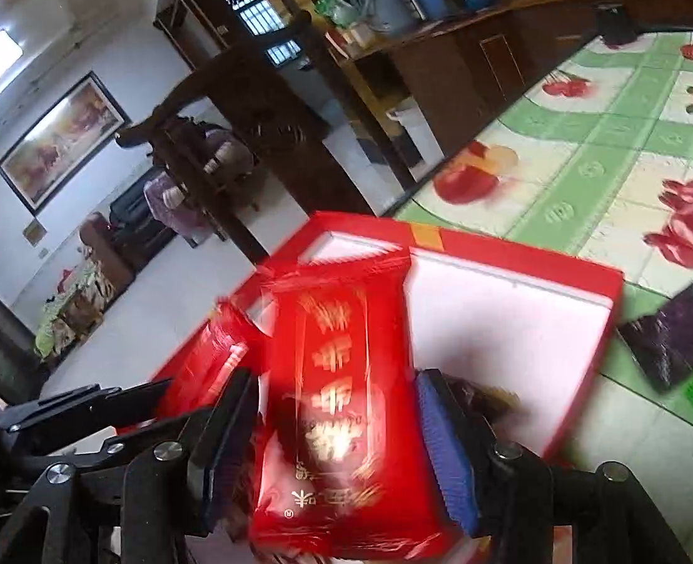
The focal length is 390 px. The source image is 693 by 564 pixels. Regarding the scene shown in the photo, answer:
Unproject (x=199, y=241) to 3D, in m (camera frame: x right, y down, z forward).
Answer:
(-1.376, -0.373, 3.410)

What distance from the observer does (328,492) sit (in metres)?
0.098

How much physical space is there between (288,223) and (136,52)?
11.933 feet

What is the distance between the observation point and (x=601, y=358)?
15.6 cm

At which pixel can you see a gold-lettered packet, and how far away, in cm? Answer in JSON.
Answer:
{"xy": [339, 410], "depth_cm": 10.9}

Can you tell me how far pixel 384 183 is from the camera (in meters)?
2.276

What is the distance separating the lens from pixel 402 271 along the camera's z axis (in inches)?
5.43

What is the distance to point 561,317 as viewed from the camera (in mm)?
179

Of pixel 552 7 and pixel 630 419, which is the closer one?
pixel 630 419

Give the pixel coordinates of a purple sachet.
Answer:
(679, 339)

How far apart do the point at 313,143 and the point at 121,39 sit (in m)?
4.970

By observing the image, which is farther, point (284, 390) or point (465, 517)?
point (284, 390)

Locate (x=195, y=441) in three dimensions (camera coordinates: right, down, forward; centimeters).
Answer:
(-3.5, 3.8, 8.1)

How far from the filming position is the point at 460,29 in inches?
45.01

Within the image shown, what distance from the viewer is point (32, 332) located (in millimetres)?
3629

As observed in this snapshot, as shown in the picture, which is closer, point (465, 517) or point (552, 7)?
point (465, 517)

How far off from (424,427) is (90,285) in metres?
4.514

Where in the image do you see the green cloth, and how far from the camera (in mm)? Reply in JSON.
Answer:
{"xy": [602, 147], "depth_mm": 258}

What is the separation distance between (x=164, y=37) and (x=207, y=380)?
5.511m

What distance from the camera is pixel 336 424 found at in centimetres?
10.8
